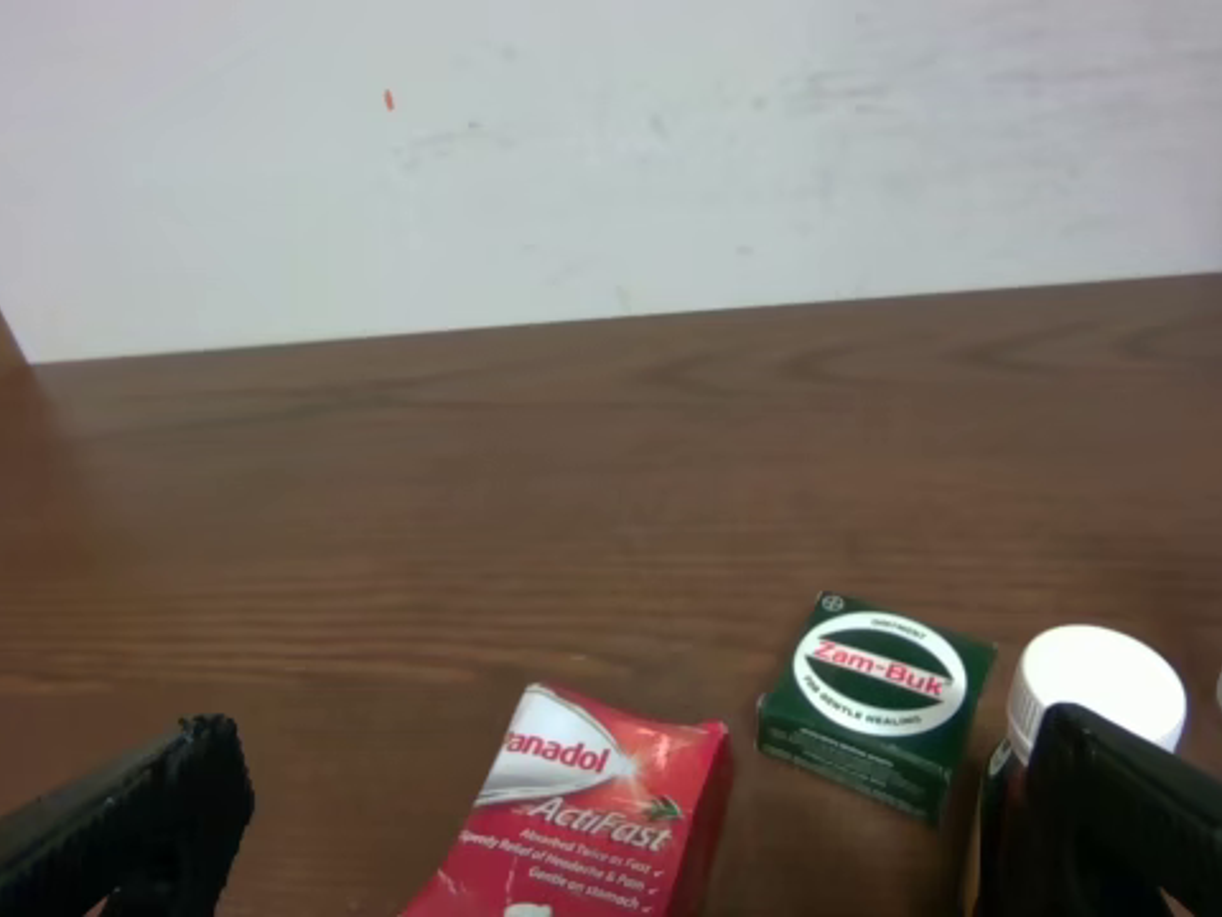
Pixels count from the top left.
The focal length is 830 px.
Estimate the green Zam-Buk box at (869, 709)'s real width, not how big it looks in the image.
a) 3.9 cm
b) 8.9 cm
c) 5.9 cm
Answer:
c
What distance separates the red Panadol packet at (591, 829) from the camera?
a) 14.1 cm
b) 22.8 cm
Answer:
b
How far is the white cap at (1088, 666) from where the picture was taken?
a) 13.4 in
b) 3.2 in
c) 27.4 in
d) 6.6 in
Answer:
d
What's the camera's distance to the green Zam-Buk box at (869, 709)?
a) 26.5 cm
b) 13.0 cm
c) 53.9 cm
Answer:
a
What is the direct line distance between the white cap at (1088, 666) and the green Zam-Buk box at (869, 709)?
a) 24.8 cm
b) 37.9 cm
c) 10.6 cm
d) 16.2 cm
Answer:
c
